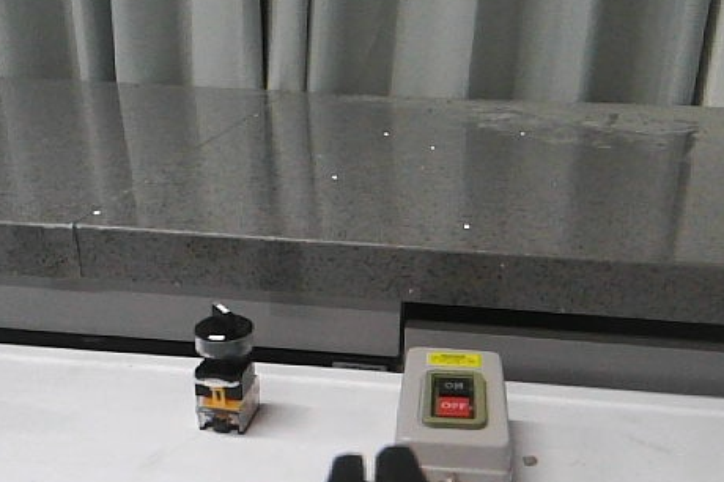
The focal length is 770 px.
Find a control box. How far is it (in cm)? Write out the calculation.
Position in the image: (454, 404)
Edges: (397, 431), (510, 438)
Apparent span = sqrt((510 - 397)^2 + (438 - 431)^2) = 113 px
Actual span: about 5.6 cm
Distance = focal length * actual span / apparent span = 770 * 5.6 / 113 = 38.2 cm
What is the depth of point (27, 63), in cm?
114.7
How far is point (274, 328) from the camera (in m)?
0.545
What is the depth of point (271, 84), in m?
1.090
